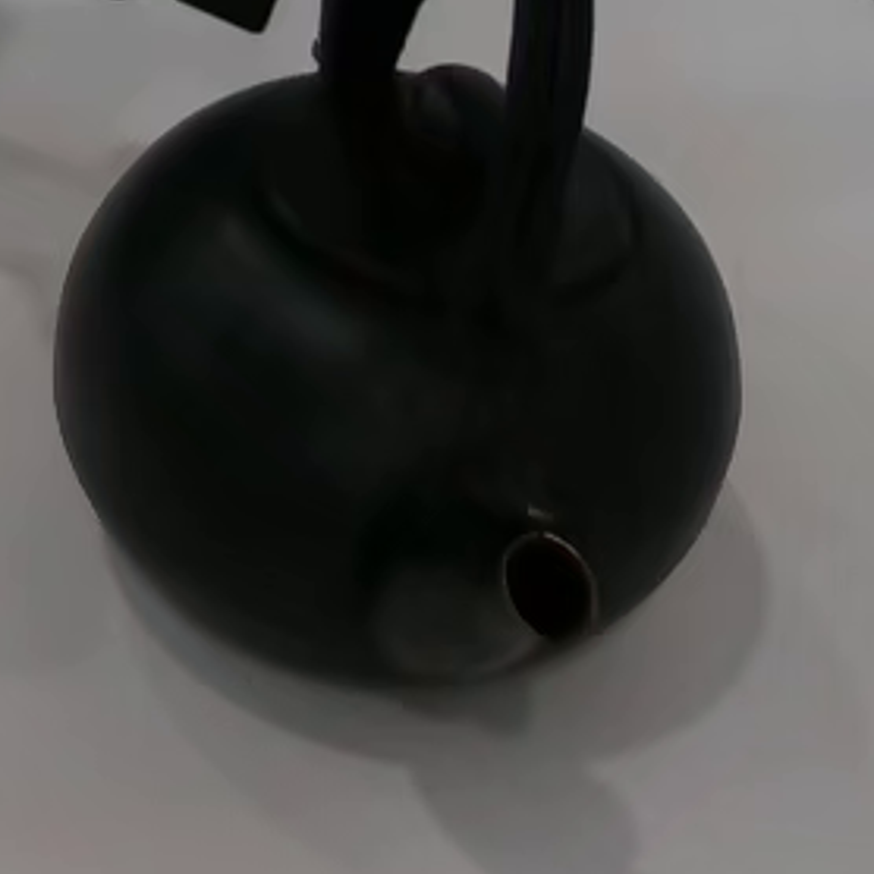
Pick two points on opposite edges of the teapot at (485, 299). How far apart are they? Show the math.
Actual size ≈ 11.5 cm
Edges: (227, 98), (721, 483)
Size in pixels = √((721 - 227)² + (483 - 98)²) = 626 px
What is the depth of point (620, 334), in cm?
32.8
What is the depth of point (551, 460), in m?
0.312
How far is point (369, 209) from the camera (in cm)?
32.0
